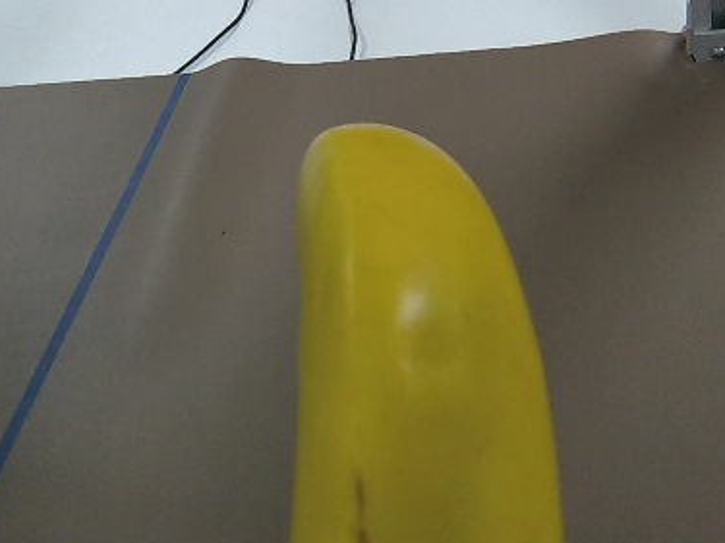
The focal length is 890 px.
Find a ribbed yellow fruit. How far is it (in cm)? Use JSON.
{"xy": [428, 522], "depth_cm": 12.3}
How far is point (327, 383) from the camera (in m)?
0.14
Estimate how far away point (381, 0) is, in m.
0.85
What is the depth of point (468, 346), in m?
0.13
